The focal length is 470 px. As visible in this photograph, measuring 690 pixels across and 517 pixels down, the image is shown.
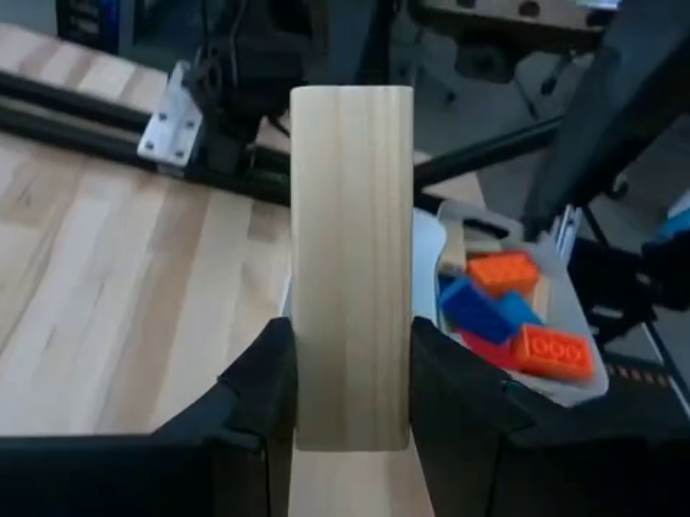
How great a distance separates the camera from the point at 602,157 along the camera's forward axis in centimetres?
12.3

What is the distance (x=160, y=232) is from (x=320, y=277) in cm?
37.2

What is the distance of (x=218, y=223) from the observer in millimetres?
462

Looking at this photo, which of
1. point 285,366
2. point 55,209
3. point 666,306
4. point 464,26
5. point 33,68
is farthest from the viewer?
point 666,306

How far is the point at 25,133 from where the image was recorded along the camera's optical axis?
43.3cm

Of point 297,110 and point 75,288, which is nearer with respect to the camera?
point 297,110

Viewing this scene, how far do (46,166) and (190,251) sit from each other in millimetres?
165

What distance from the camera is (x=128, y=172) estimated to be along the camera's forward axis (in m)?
0.462

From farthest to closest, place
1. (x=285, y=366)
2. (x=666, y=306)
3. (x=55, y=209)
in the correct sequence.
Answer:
1. (x=666, y=306)
2. (x=55, y=209)
3. (x=285, y=366)

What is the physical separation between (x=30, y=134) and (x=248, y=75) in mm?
234

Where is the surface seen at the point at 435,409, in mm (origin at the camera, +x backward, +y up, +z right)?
(-81, -26, 15)

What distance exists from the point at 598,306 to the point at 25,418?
2.140 ft

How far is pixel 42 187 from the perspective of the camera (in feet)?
1.336

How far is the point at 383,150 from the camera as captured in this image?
0.097m

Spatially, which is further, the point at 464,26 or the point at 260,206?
the point at 260,206

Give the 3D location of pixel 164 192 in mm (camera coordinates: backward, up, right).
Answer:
(-461, 67, -184)

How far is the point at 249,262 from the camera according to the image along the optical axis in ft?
1.462

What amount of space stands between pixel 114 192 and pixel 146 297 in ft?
0.420

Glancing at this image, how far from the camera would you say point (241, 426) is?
59 millimetres

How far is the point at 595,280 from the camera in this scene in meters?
0.633

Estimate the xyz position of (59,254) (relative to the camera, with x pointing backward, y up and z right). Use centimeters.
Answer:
(-37.2, 0.4, -24.1)

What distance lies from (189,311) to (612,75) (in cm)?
34.2

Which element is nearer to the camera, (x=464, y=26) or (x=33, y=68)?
(x=464, y=26)
